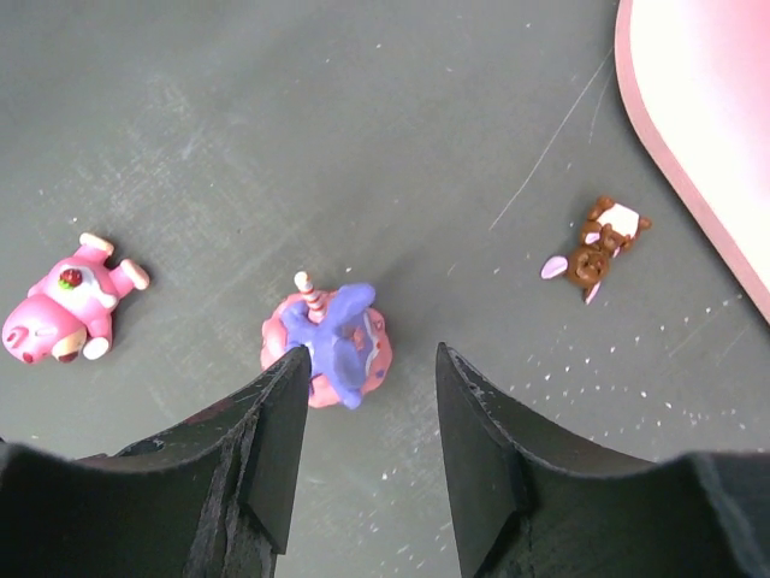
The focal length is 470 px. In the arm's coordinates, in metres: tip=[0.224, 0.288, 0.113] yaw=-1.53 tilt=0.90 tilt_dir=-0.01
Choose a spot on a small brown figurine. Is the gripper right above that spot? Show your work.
Small brown figurine: pixel (592, 251)
Spot straight below the gripper: (367, 344)
Error right in the image ≈ 0.113 m
Error up in the image ≈ 0.044 m
Image right, in the arm's axes = (cos(yaw), sin(yaw)) = (cos(-1.53), sin(-1.53)) = (0.041, -0.999)
Image up, in the arm's axes = (-sin(yaw), cos(yaw)) = (0.999, 0.041)
Move = error right × image right + error up × image up = 0.113 × (0.041, -0.999) + 0.044 × (0.999, 0.041) = (0.049, -0.111) m
New position = tip + move = (0.224, 0.288) + (0.049, -0.111) = (0.273, 0.177) m
Distance to move = √(0.049² + (-0.111)²) = 0.121 m
Lined up (within 0.02 m)? 0.121 ≥ 0.02, so no
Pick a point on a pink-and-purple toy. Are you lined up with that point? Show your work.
Pink-and-purple toy: pixel (331, 349)
Spot straight below the gripper: (367, 344)
Error right in the image ≈ -0.014 m
Error up in the image ≈ 0.000 m
Image right, in the arm's axes = (cos(yaw), sin(yaw)) = (cos(-1.53), sin(-1.53)) = (0.041, -0.999)
Image up, in the arm's axes = (-sin(yaw), cos(yaw)) = (0.999, 0.041)
Move = error right × image right + error up × image up = -0.014 × (0.041, -0.999) + 0.000 × (0.999, 0.041) = (-0.001, 0.014) m
New position = tip + move = (0.224, 0.288) + (-0.001, 0.014) = (0.223, 0.302) m
Distance to move = √((-0.001)² + 0.014²) = 0.014 m
Lined up (within 0.02 m)? 0.014 < 0.02, so yes
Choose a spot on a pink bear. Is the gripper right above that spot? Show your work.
Pink bear: pixel (66, 307)
Spot straight below the gripper: (367, 344)
Error right in the image ≈ -0.137 m
Error up in the image ≈ 0.014 m
Image right, in the arm's axes = (cos(yaw), sin(yaw)) = (cos(-1.53), sin(-1.53)) = (0.041, -0.999)
Image up, in the arm's axes = (-sin(yaw), cos(yaw)) = (0.999, 0.041)
Move = error right × image right + error up × image up = -0.137 × (0.041, -0.999) + 0.014 × (0.999, 0.041) = (0.008, 0.137) m
New position = tip + move = (0.224, 0.288) + (0.008, 0.137) = (0.232, 0.425) m
Distance to move = √(0.008² + 0.137²) = 0.137 m
Lined up (within 0.02 m)? 0.137 ≥ 0.02, so no
